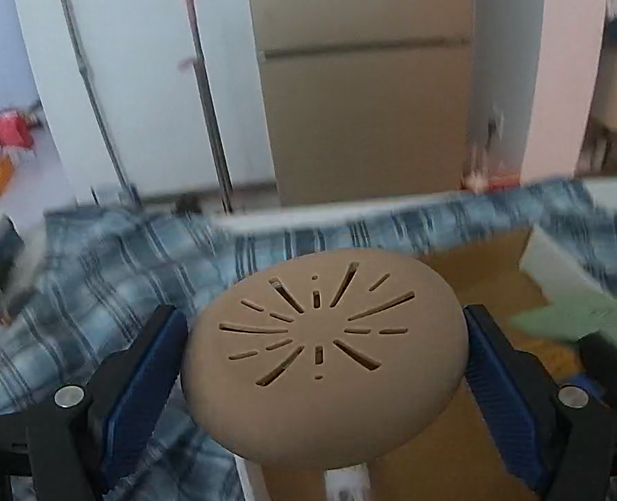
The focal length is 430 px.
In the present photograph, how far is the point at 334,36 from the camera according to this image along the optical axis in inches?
34.10

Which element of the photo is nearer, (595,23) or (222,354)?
(222,354)

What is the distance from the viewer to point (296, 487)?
0.209m

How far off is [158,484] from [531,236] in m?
0.304

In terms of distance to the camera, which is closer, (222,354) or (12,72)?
(222,354)

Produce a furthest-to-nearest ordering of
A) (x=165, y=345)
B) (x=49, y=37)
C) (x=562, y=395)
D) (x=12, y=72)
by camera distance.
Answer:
1. (x=12, y=72)
2. (x=49, y=37)
3. (x=165, y=345)
4. (x=562, y=395)

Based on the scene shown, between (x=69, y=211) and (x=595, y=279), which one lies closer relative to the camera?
(x=595, y=279)

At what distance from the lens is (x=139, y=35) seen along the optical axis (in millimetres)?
1268

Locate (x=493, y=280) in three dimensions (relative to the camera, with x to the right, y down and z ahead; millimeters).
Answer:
(143, 26, 311)

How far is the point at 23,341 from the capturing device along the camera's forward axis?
0.240 meters

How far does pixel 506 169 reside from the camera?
1321 mm

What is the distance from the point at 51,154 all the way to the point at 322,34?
7.043ft

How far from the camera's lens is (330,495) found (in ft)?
0.635

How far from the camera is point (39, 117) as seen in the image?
272.4 cm

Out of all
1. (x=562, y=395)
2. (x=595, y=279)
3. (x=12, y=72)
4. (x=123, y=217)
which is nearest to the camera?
(x=562, y=395)

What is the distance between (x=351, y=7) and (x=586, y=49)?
74.3 cm

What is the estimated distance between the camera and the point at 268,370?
0.095 metres

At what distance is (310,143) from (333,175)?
0.112 m

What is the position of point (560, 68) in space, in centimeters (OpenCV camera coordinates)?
(73.6, -50.8, 100.0)

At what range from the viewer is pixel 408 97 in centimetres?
96.7

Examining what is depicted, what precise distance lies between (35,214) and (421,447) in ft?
6.897

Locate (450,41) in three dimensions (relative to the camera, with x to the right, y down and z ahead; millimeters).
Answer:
(336, -486, 879)

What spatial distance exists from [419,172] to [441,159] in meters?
0.069
